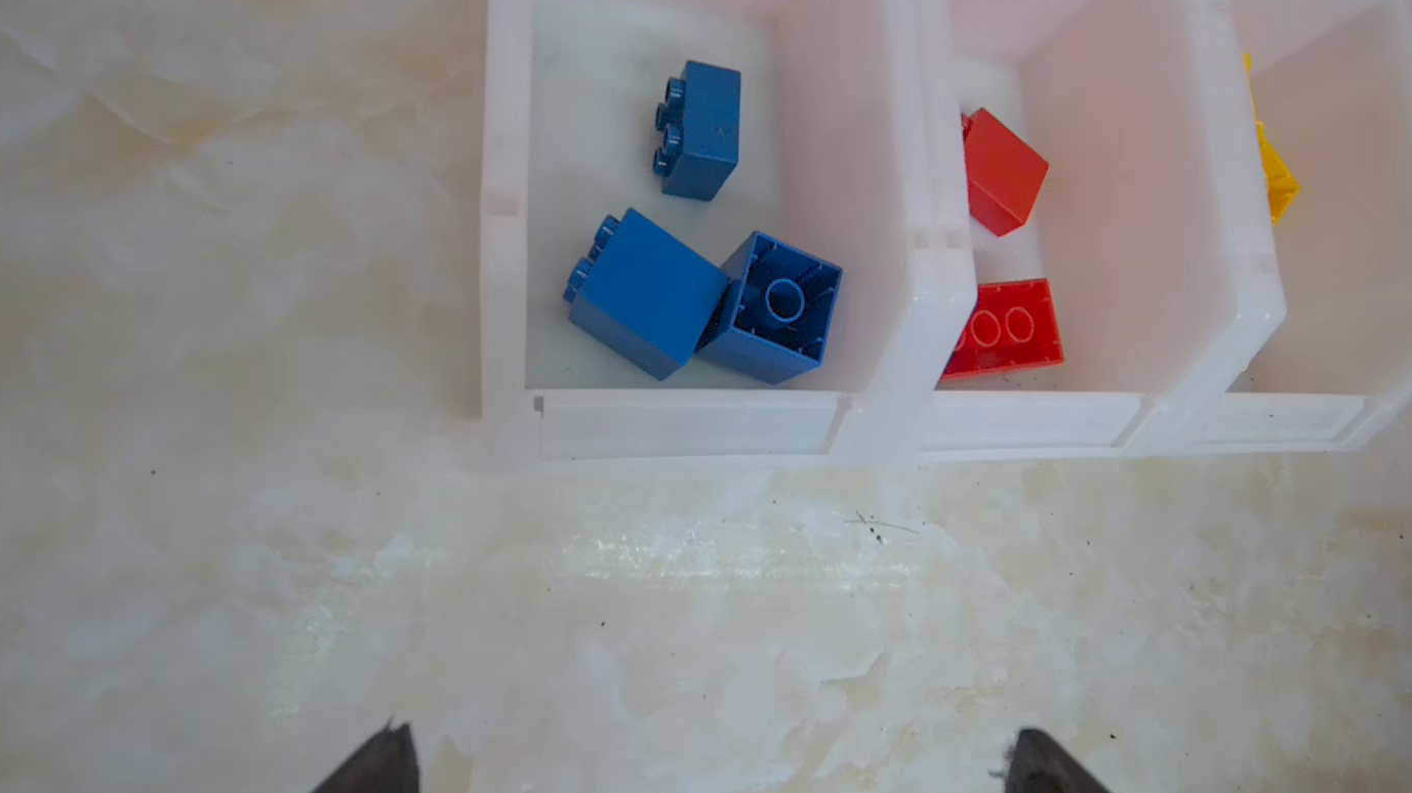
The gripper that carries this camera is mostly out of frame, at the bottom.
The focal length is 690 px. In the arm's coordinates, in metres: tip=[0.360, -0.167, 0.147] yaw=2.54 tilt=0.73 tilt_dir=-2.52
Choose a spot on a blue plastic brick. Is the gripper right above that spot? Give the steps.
Blue plastic brick: pixel (646, 290)
Going straight down, the gripper lands at: (582, 628)
Offset right in the picture ≈ 0.011 m
Offset up in the picture ≈ 0.096 m
Picture right, in the arm's axes = (cos(yaw), sin(yaw)) = (cos(2.54), sin(2.54)) = (-0.824, 0.566)
Picture up, in the arm's axes = (-sin(yaw), cos(yaw)) = (-0.566, -0.824)
Move = offset right · picture right + offset up · picture up = 0.011 · (-0.824, 0.566) + 0.096 · (-0.566, -0.824) = (-0.063, -0.073) m
New position = tip + move = (0.360, -0.167) + (-0.063, -0.073) = (0.297, -0.240) m
Length of the move = √((-0.063)² + (-0.073)²) = 0.096 m
Lined up (within 0.02 m)? 0.096 ≥ 0.02, so no
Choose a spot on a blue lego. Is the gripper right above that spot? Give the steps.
Blue lego: pixel (694, 162)
Going straight down, the gripper lands at: (582, 628)
Offset right in the picture ≈ 0.028 m
Offset up in the picture ≈ 0.141 m
Picture right, in the arm's axes = (cos(yaw), sin(yaw)) = (cos(2.54), sin(2.54)) = (-0.824, 0.566)
Picture up, in the arm's axes = (-sin(yaw), cos(yaw)) = (-0.566, -0.824)
Move = offset right · picture right + offset up · picture up = 0.028 · (-0.824, 0.566) + 0.141 · (-0.566, -0.824) = (-0.103, -0.100) m
New position = tip + move = (0.360, -0.167) + (-0.103, -0.100) = (0.257, -0.267) m
Length of the move = √((-0.103)² + (-0.100)²) = 0.144 m
Lined up (within 0.02 m)? 0.144 ≥ 0.02, so no
